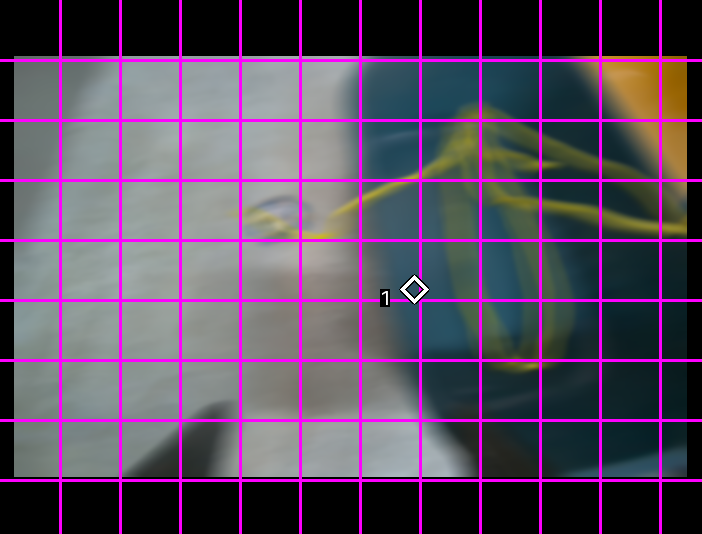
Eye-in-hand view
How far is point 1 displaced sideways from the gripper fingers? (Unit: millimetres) 58 mm to the right
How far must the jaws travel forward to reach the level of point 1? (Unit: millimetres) 89 mm
